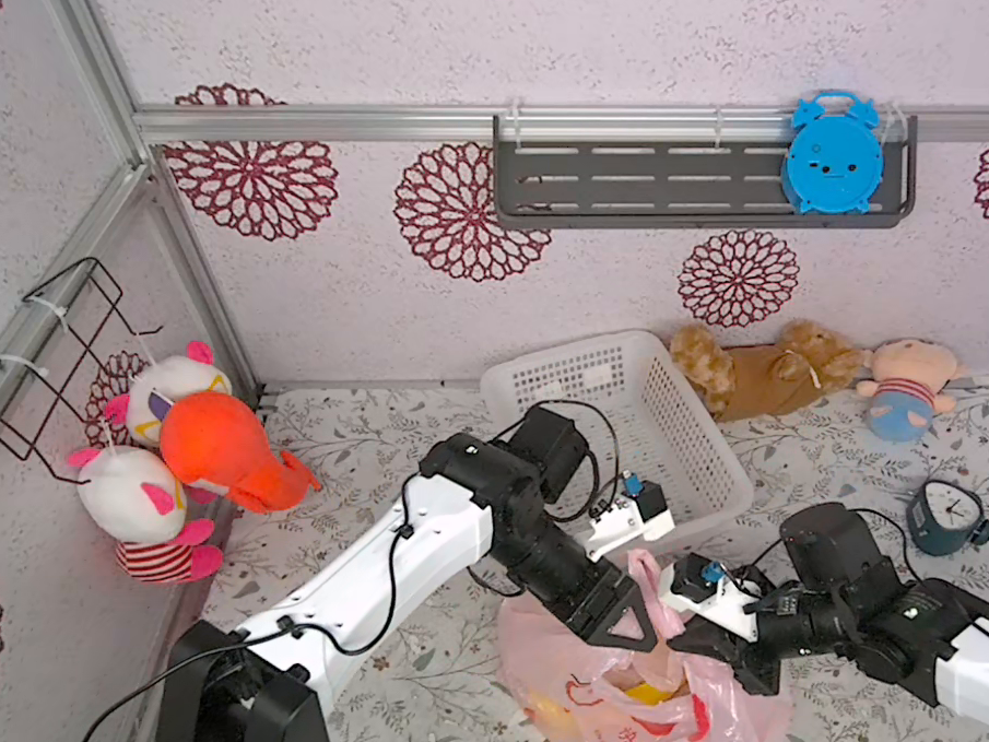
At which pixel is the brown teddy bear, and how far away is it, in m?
(793, 374), 1.091 m
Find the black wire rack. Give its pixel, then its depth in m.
(37, 381), 0.764 m
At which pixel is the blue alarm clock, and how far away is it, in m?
(834, 146), 0.917 m
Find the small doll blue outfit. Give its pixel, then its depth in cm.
(907, 387), 114.2 cm
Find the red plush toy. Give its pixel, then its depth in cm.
(225, 443), 89.4 cm
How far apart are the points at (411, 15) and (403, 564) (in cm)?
64.9
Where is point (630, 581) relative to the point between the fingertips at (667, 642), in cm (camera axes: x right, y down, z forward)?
-3.8, -6.8, -7.5
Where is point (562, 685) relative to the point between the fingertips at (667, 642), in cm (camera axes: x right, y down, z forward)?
-10.0, 4.5, 1.2
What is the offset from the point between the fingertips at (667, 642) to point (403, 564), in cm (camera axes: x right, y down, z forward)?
-19.1, -10.5, -24.9
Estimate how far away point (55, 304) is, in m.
0.79
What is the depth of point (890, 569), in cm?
63.7
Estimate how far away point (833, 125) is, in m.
0.92
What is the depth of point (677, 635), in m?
0.75
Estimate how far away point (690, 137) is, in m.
0.94
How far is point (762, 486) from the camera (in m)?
1.12
